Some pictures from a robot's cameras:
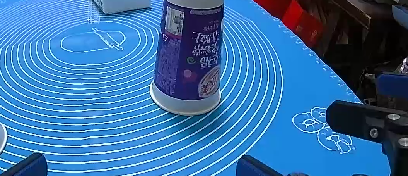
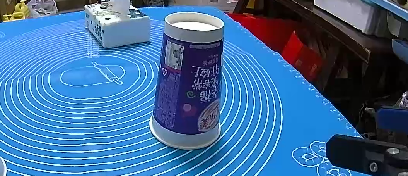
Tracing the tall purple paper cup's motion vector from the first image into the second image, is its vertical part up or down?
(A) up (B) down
B

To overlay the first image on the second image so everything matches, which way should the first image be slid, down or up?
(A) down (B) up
A

